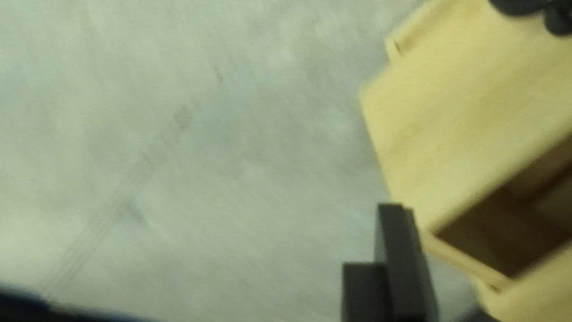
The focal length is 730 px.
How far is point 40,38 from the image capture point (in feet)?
1.131

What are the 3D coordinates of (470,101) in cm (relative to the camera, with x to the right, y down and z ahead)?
(5.9, -1.9, 23.2)

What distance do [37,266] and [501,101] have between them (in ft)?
1.091

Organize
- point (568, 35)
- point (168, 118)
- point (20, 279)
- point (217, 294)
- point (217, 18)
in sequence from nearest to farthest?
1. point (568, 35)
2. point (217, 18)
3. point (168, 118)
4. point (20, 279)
5. point (217, 294)

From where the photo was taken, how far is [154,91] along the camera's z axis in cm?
37.5

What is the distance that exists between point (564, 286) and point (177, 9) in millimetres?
207

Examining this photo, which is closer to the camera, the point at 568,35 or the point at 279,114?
the point at 568,35

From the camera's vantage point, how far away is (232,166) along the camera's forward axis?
0.421 metres

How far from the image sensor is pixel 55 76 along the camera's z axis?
1.183ft

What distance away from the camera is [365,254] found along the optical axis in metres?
0.501

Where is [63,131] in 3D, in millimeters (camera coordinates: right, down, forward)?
(-115, -15, 385)

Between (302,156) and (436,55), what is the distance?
180 mm

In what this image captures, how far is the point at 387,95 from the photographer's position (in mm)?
262

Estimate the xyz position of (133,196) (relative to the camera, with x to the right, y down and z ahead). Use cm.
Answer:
(-8.8, 2.1, 42.7)

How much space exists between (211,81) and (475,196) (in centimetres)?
19.0

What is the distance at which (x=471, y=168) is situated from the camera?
0.723 feet

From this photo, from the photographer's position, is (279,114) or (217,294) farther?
(217,294)

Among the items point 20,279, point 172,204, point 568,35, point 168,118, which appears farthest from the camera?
point 20,279

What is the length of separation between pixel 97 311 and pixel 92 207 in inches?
4.17

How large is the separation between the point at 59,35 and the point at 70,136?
2.45 inches

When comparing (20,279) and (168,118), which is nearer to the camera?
(168,118)

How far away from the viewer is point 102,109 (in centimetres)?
37.9

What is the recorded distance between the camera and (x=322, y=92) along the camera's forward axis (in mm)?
390
